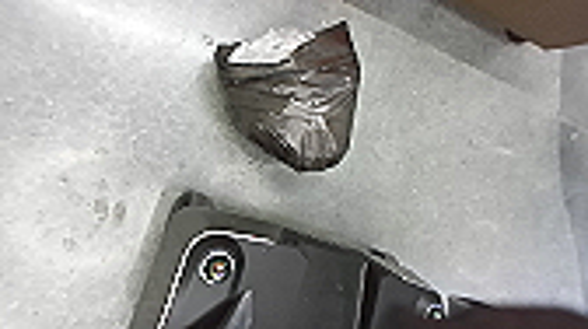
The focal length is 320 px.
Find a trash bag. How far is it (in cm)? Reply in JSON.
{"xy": [292, 96], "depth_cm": 63.1}
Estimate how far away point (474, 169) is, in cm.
124.1
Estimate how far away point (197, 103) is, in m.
0.770
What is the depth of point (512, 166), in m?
1.349
